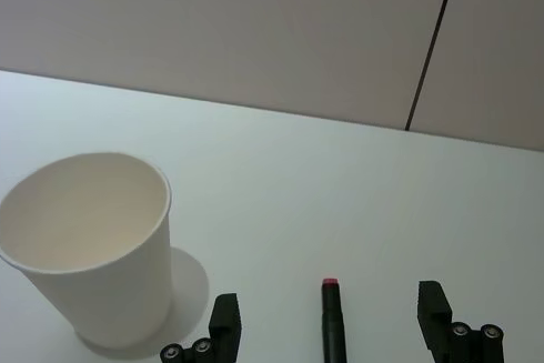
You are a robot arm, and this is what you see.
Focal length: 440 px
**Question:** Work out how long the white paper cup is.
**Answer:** ~4.8 in

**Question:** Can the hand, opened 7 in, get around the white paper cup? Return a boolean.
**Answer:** true

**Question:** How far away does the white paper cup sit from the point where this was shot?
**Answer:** ~11.3 in

